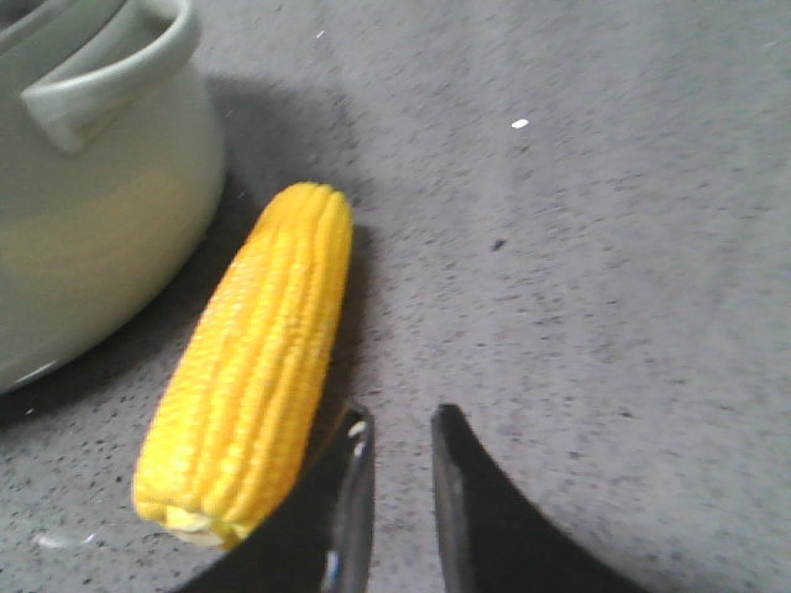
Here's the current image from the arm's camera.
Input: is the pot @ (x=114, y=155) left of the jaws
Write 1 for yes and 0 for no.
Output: 1
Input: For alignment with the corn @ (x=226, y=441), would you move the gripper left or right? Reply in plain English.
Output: Going by the photo, left.
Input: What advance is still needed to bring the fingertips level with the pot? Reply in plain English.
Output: 12.1 cm more.
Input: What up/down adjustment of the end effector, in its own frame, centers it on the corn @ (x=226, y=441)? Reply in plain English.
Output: Shift 4.1 cm down.
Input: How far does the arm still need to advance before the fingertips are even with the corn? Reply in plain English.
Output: 6.1 cm along the approach axis.
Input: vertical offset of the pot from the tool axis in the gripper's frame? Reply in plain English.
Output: Offset is 3.8 cm up.
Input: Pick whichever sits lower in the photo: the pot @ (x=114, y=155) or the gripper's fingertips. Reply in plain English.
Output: The gripper's fingertips are lower in the photo.
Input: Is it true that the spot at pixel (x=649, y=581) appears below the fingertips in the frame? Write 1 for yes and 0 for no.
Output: 1.
